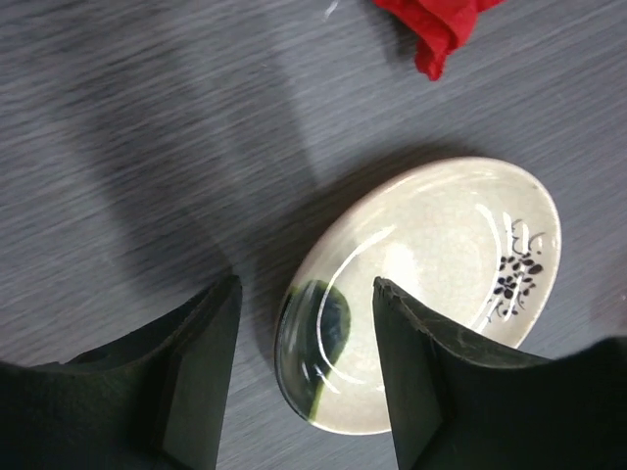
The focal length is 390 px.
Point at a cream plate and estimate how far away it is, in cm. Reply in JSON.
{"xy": [462, 230], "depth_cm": 17.9}
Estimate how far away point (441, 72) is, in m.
0.129
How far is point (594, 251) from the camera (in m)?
0.234
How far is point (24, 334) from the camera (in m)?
0.130
